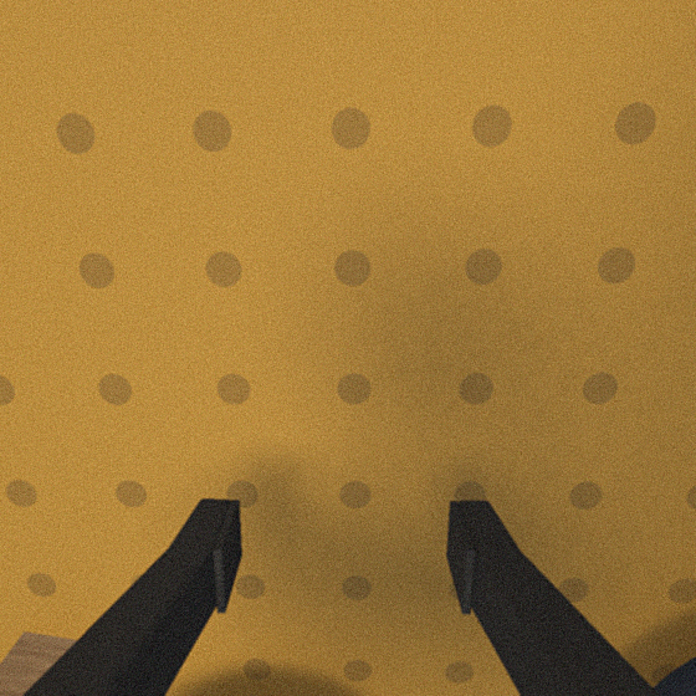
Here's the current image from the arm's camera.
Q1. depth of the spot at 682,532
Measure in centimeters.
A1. about 19.9 cm

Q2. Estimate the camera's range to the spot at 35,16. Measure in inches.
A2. about 6.1 in

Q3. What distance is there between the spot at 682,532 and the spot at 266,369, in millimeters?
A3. about 160 mm

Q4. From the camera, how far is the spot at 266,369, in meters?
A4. about 0.185 m

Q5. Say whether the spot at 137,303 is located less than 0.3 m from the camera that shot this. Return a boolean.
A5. true

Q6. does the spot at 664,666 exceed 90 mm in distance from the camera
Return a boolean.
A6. true

